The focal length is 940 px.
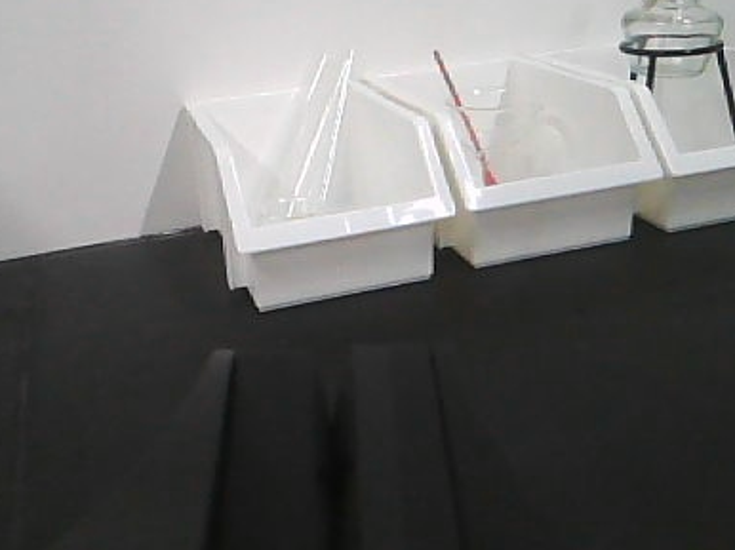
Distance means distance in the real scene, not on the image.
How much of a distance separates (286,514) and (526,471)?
0.385 meters

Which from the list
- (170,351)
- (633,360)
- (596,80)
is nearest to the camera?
(633,360)

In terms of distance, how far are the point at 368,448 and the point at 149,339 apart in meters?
0.546

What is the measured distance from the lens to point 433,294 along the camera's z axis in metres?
0.649

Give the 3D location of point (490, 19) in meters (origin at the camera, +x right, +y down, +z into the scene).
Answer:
(0.112, -0.232, 0.842)

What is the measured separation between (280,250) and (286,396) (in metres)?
0.504

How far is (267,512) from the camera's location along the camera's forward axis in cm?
8.7

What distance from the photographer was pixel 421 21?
2.698ft

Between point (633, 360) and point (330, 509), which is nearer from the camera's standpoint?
point (330, 509)

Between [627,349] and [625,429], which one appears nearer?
[625,429]

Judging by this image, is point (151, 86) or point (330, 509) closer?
point (330, 509)

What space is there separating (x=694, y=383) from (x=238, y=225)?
11.20 inches

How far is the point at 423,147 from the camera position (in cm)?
65.0

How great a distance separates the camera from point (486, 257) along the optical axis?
68.3 centimetres

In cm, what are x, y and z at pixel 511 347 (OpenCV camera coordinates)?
(8.5, 4.2, 57.0)

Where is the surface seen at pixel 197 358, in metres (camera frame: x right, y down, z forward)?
(-0.106, 0.052, 0.589)

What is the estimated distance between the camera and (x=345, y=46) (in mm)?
808

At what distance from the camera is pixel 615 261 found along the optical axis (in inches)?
26.75

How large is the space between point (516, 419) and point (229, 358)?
1.312ft

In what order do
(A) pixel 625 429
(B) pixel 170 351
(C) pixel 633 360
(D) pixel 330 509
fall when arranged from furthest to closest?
1. (B) pixel 170 351
2. (C) pixel 633 360
3. (A) pixel 625 429
4. (D) pixel 330 509

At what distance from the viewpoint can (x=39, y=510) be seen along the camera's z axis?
45.7 centimetres

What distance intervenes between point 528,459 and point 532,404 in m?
0.051

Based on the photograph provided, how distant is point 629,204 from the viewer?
0.700 m
